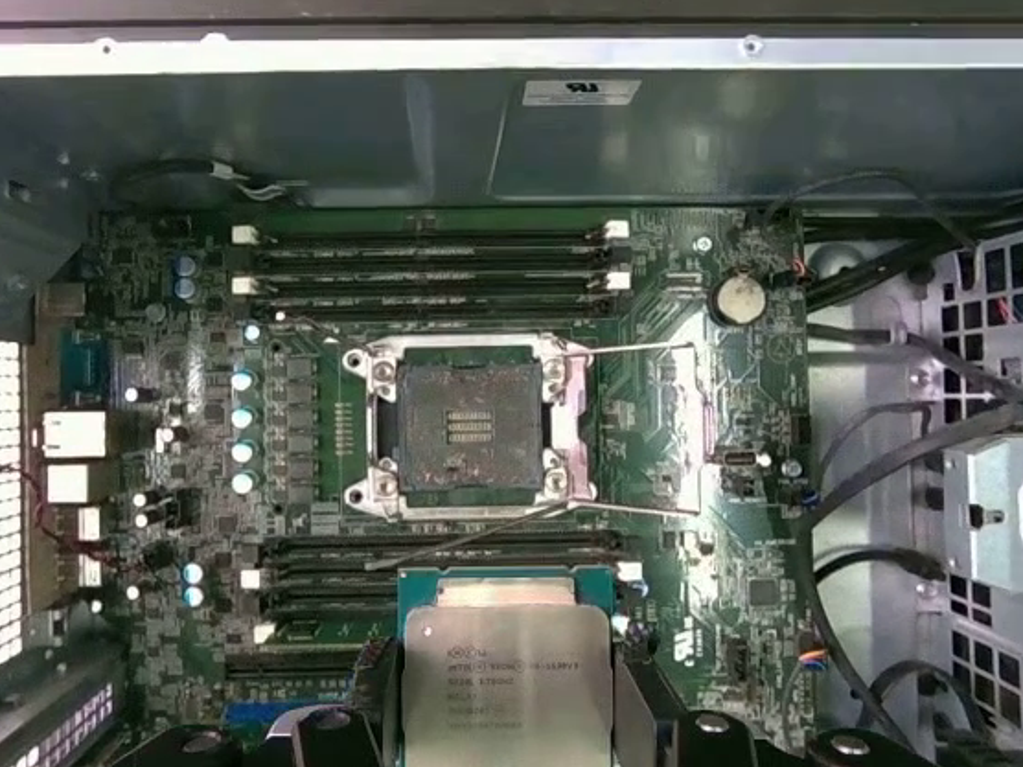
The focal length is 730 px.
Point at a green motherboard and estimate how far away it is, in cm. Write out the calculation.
Pixel: (227, 326)
Endpoints: (121, 469), (808, 472)
Size in the image = √((808 − 121)² + (472 − 469)²) = 687 px
True size ≈ 28.6 cm
Depth = focal length × true size / size in the image = 730 × 28.6 / 687 = 30.4 cm
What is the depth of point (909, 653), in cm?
32.0
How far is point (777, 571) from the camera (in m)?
0.31
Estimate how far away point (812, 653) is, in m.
0.29
